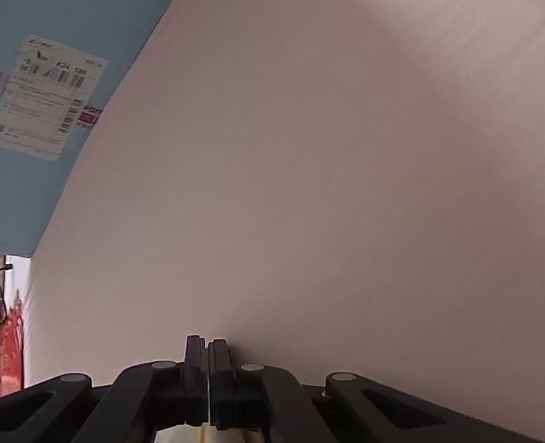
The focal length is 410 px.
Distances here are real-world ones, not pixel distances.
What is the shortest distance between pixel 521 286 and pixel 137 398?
0.092m

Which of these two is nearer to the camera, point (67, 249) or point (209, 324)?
point (209, 324)

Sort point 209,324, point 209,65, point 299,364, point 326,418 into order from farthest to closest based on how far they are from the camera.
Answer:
point 209,65 → point 209,324 → point 299,364 → point 326,418

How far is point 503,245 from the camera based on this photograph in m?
0.095

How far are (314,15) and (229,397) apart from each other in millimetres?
150

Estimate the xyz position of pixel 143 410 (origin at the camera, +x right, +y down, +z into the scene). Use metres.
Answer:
(-0.025, 0.038, 0.075)

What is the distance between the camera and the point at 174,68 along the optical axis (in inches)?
9.93

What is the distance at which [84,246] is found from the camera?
31.8cm

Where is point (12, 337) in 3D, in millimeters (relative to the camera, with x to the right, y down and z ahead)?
(-354, 159, 482)

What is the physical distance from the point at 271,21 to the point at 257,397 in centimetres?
16.5

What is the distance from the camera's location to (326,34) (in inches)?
6.18

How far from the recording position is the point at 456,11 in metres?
0.114

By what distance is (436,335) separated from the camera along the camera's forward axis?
0.340 feet

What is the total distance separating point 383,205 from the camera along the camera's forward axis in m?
0.125

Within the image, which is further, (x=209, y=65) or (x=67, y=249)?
(x=67, y=249)

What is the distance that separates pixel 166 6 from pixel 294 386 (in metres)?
0.296

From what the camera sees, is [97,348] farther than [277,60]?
Yes

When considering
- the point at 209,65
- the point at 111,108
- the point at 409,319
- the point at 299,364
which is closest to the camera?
the point at 409,319

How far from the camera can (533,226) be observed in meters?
0.090

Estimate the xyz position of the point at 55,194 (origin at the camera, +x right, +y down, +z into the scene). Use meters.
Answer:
(-0.230, -0.031, 0.406)

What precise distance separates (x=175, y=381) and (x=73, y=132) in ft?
1.069

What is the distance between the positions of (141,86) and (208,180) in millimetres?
139

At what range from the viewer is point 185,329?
0.188 metres
